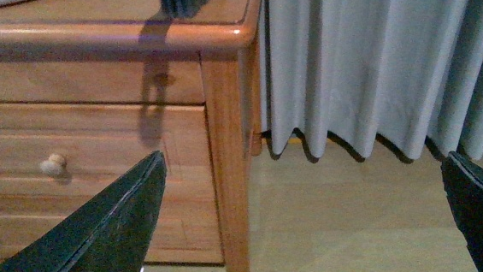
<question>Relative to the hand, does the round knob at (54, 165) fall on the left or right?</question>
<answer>left</answer>
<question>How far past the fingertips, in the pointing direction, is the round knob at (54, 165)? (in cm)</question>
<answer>23.5cm</answer>
